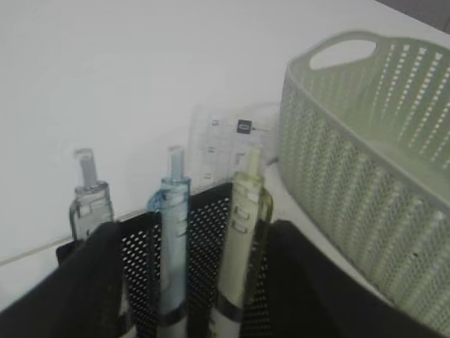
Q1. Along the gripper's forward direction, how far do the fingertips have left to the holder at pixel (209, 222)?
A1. 4 cm

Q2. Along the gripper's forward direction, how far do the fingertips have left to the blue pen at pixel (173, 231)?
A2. 3 cm

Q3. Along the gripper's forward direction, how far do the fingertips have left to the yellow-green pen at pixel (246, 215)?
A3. 3 cm

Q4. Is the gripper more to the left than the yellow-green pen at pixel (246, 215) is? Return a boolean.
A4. true

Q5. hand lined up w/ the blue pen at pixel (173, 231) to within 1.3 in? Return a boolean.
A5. true

